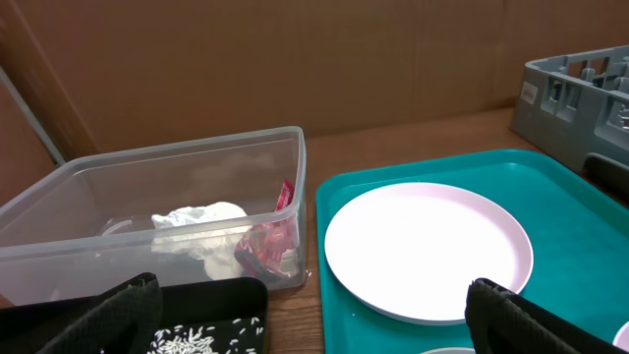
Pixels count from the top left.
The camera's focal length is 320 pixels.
1. Is the teal tray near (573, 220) positioned less than 30 in from the arm's fingertips? Return a boolean.
true
2. Current distance from fingertips to the white plate near (423, 236)? Answer in a sentence.
The gap is 10.3 in.
